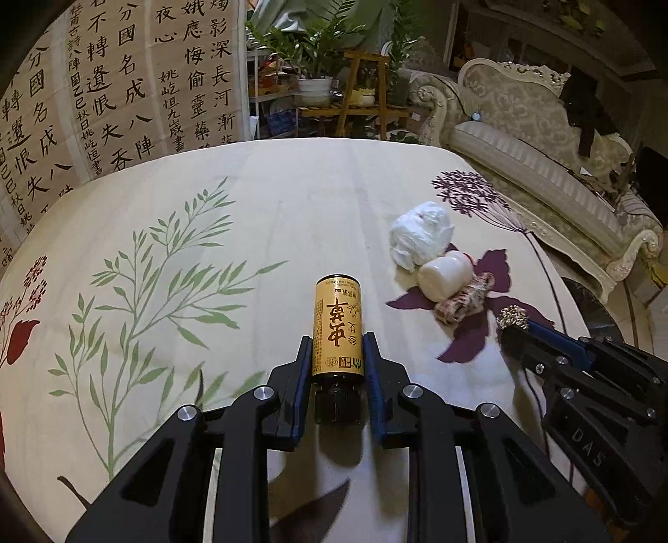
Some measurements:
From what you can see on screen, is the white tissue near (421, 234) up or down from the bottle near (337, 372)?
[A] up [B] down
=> [A] up
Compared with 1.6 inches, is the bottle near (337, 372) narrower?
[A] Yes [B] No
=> [A] Yes
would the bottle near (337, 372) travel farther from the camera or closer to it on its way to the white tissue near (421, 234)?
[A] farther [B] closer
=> [A] farther
